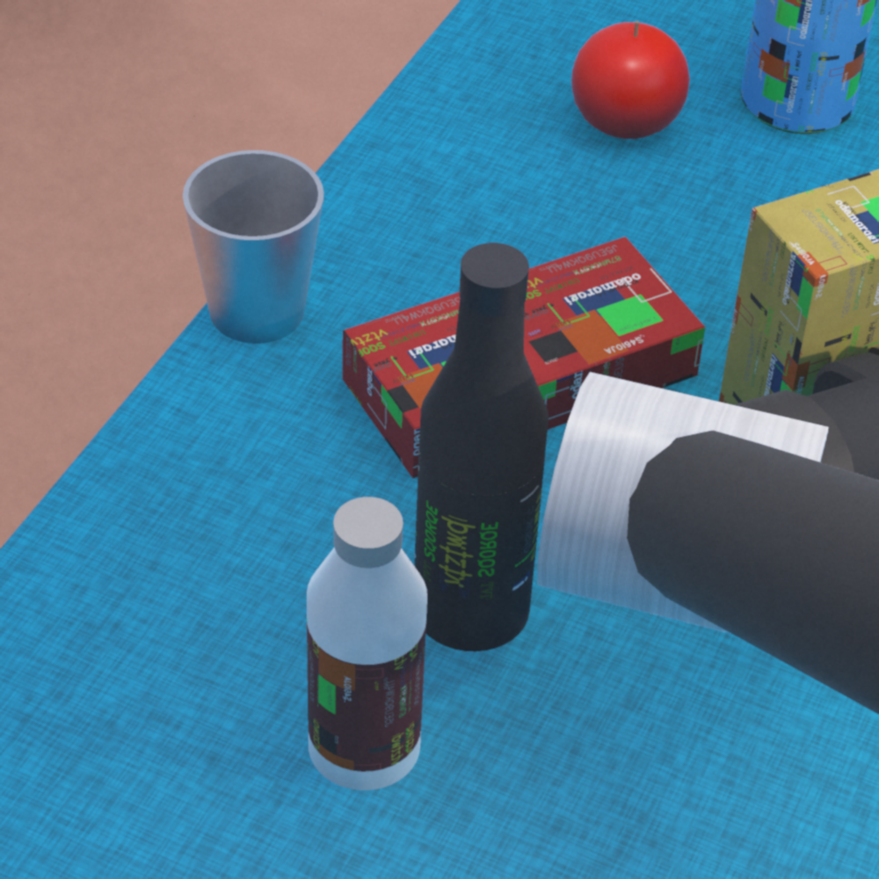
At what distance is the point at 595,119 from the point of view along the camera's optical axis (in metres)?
1.405

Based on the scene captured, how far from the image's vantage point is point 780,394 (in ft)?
3.459

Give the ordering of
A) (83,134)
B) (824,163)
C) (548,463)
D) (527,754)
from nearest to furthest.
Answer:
(527,754) → (548,463) → (824,163) → (83,134)

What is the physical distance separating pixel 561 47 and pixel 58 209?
138.1 centimetres

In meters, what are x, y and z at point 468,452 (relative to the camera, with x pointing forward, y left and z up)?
(1.036, -0.013, -0.006)

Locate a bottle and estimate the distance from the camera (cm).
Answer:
[366, 650], 100.0 cm

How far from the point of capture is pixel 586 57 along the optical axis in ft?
4.583

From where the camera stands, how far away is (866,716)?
1.116 m

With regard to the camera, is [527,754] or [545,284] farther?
[545,284]

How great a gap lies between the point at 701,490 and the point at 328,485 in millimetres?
339

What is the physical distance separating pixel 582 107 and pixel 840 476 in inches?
23.86

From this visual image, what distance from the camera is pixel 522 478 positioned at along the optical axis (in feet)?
3.461

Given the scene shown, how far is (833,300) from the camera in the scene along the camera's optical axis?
44.13 inches

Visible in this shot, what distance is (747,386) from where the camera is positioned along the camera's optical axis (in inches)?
47.25

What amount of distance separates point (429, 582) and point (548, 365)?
0.560 feet

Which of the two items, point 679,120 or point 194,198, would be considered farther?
point 679,120

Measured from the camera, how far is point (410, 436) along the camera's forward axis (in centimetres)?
120.0

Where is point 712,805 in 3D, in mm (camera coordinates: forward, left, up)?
(1076, -130, -174)
